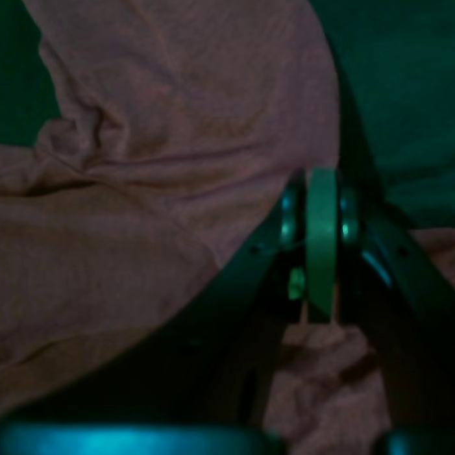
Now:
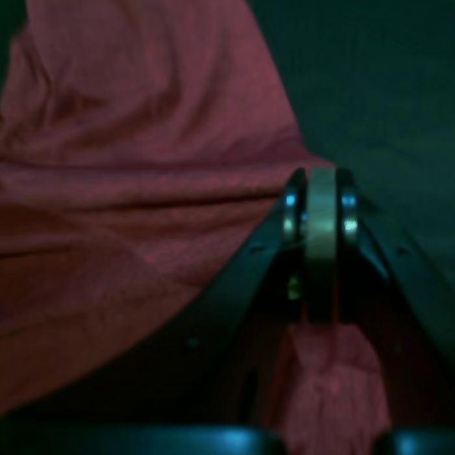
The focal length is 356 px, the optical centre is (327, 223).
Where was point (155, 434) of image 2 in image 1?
on the gripper
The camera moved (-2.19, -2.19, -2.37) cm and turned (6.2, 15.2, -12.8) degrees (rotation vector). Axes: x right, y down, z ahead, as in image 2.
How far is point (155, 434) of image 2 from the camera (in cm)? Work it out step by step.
Same point in image 1: it moves with the camera, so can't triangulate
Depth by eye ≈ 3.8 cm
